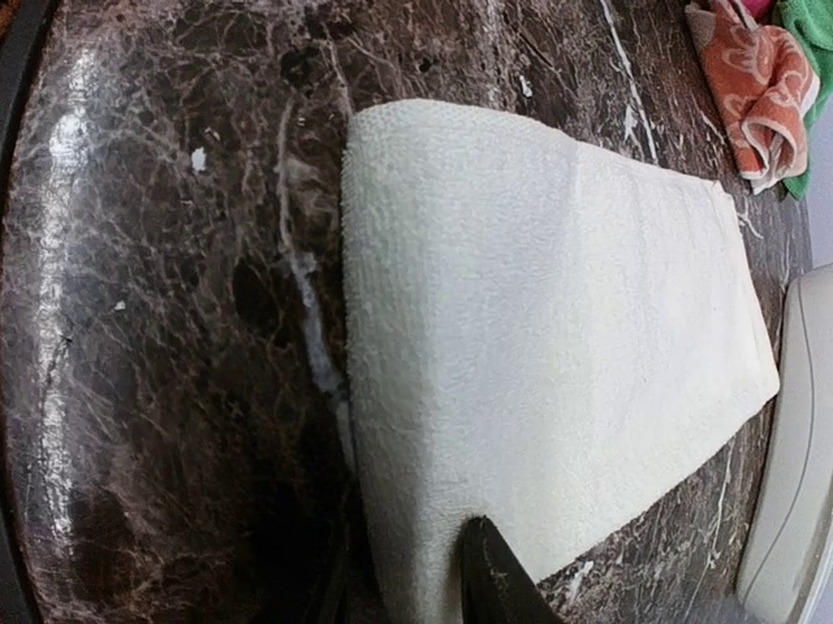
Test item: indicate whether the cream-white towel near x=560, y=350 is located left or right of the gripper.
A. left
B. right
B
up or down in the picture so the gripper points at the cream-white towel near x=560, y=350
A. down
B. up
B
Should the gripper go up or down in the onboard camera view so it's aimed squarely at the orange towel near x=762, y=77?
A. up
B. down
A
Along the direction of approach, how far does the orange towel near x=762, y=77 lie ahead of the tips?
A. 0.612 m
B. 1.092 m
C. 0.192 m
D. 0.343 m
C
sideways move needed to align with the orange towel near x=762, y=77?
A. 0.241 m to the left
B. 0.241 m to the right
B
